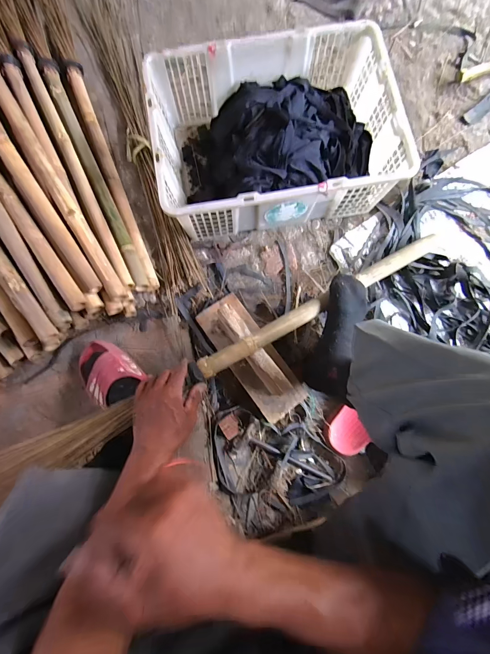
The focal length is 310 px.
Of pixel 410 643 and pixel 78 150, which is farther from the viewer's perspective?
pixel 78 150

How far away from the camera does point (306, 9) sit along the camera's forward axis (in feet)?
2.53

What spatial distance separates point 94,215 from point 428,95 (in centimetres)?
82.2

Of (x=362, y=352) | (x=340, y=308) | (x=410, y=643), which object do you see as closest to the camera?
(x=410, y=643)

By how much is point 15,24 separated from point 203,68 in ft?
1.52

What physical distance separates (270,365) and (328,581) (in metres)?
0.32

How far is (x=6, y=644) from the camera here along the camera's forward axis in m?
0.27

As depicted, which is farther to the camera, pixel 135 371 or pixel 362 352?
pixel 135 371

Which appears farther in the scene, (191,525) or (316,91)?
(316,91)

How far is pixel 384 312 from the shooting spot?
659mm

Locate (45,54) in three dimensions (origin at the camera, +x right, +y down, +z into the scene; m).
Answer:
(-0.469, -0.638, 0.723)

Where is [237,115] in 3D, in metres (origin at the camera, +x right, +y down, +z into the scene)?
(-0.016, -0.446, 0.652)

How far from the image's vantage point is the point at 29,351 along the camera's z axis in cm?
63.2

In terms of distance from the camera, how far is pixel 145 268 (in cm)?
66.1

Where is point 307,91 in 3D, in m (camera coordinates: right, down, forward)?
(0.130, -0.488, 0.640)

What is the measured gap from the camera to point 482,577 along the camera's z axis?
246 mm

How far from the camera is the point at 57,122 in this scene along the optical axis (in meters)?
0.66

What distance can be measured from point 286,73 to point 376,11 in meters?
0.36

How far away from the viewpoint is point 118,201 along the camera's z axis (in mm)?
683

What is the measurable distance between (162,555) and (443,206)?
81.3 cm

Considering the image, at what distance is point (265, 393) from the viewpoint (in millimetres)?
627

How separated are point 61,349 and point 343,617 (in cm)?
66.0

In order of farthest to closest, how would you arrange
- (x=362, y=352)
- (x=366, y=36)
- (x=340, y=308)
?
(x=366, y=36)
(x=340, y=308)
(x=362, y=352)
